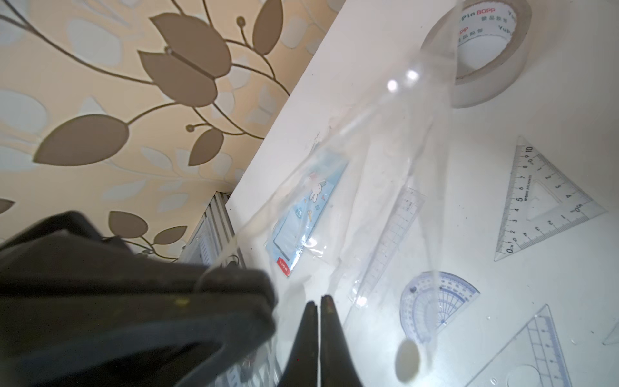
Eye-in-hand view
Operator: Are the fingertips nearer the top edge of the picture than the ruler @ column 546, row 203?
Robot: no
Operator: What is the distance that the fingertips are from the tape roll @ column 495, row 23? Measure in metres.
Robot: ~0.324 m
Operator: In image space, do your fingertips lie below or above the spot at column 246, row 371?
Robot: above
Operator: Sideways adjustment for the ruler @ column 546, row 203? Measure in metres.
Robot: 0.205 m right
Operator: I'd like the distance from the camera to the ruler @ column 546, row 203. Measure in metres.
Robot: ~0.192 m
